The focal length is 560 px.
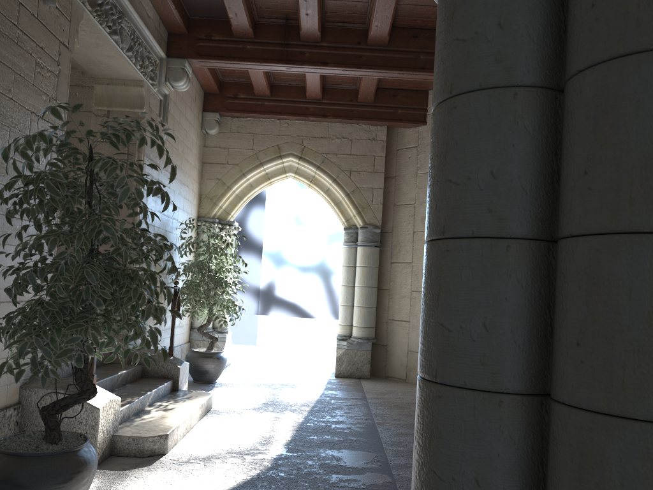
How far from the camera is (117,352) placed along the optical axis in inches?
87.1

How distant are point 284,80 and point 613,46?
6045 millimetres

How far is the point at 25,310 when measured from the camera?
2.13m

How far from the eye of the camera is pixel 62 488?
6.71ft

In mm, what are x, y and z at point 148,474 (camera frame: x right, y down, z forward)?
(-889, 1012, 2818)

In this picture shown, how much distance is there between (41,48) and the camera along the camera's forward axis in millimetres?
2892

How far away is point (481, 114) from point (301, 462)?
8.76 feet

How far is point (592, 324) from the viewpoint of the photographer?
741mm

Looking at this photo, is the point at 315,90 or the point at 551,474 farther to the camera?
the point at 315,90

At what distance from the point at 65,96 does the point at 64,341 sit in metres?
1.69

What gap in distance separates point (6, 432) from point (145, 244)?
132 centimetres

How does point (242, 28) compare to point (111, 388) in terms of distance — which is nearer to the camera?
point (111, 388)

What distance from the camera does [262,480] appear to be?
283 centimetres

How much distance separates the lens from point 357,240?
21.9 feet

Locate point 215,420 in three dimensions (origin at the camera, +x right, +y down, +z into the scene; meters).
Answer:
(-0.79, 1.06, 4.03)

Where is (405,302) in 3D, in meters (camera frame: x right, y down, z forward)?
(0.90, 0.36, 6.49)

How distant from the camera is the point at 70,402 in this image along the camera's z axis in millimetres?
2158

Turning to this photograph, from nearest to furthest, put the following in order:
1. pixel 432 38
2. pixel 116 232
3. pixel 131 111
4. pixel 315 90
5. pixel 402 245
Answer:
pixel 116 232 < pixel 131 111 < pixel 432 38 < pixel 315 90 < pixel 402 245

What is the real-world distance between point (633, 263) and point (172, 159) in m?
5.11

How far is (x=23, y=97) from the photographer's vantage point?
2760mm

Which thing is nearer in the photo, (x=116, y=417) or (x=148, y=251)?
(x=148, y=251)

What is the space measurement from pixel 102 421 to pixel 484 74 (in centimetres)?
271

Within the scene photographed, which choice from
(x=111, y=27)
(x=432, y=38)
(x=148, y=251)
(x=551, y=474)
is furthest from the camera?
(x=432, y=38)
